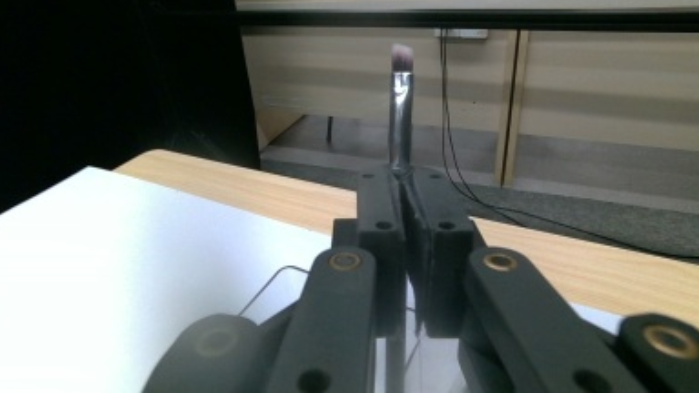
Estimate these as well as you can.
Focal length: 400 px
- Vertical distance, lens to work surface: 0.26 m
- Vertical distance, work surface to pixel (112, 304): 0.00 m
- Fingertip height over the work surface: 0.20 m
